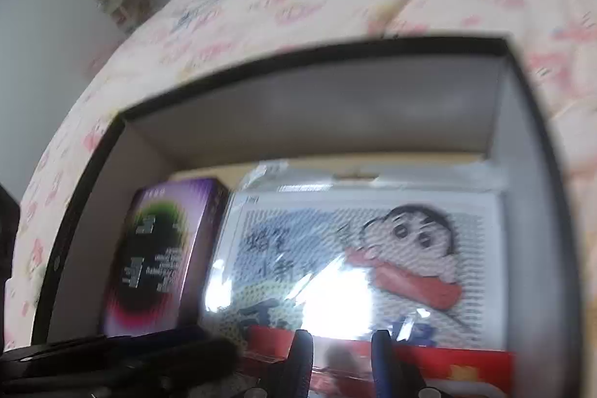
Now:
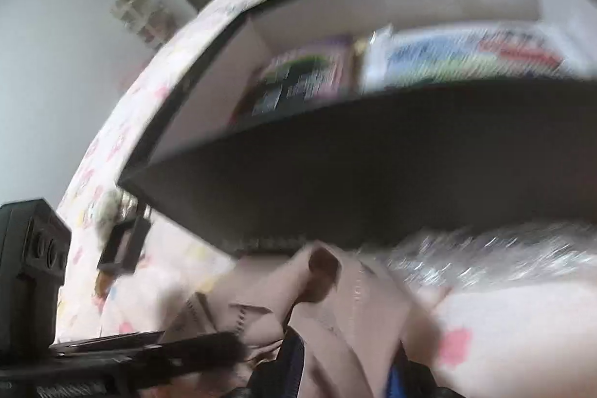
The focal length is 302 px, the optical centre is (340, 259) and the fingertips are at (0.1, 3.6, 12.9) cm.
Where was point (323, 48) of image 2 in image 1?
[188, 195]
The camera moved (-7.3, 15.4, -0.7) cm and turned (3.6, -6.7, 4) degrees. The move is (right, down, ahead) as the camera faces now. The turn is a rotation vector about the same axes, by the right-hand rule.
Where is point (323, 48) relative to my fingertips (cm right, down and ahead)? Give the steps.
Same point in image 1: (188, 195)
Lens distortion: too large to triangulate
Depth by eye ≈ 21.4 cm
Right of the camera ≈ -1.5 cm
Down from the camera ≈ -18.1 cm
From the fingertips = (right, down, depth) − fingertips = (-1.5, -18.1, 21.4) − (0.1, 3.6, 12.9) = (-1.6, -21.7, 8.5) cm
Between the fingers? no
